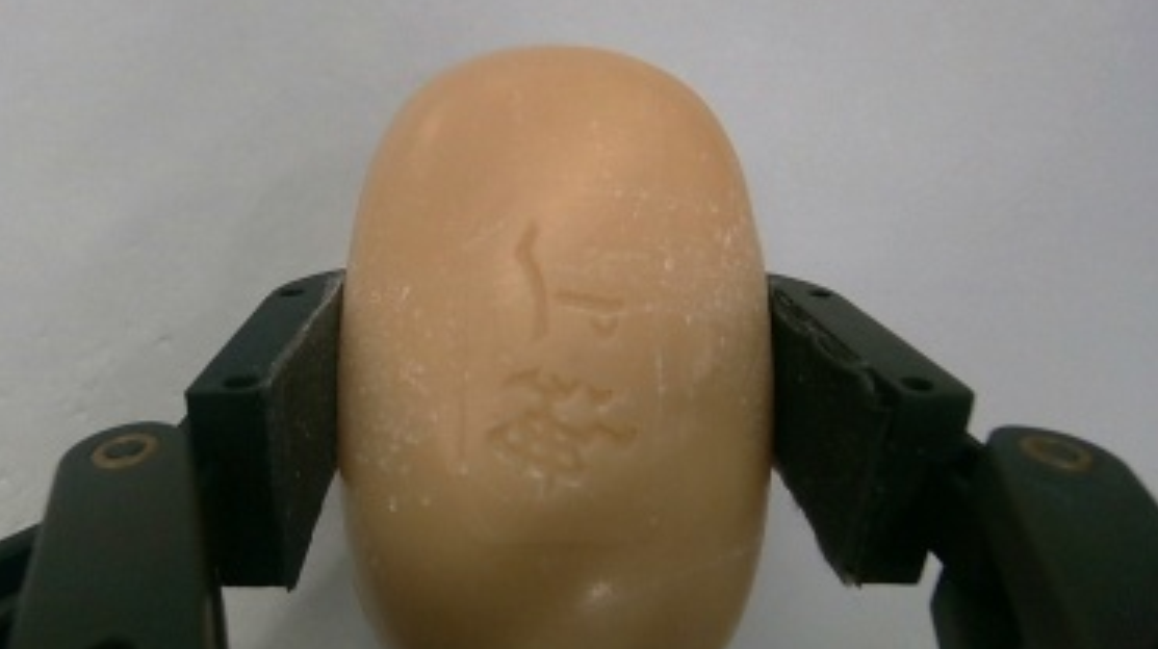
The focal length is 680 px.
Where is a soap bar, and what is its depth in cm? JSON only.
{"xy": [557, 360], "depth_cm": 7.4}
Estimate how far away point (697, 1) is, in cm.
14.5
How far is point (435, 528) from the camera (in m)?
0.07
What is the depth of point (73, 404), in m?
0.12
